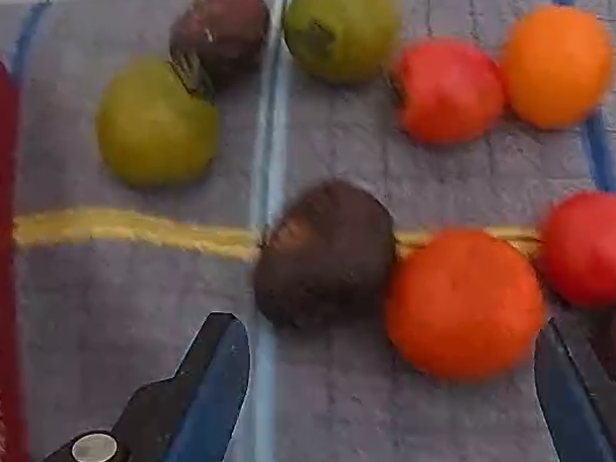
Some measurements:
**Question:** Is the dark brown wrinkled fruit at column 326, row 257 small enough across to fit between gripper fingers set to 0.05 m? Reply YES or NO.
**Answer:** YES

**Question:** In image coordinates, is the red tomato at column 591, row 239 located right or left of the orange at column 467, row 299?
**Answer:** Right

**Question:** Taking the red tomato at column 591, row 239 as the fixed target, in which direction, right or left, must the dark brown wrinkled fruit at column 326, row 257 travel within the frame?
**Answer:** Right

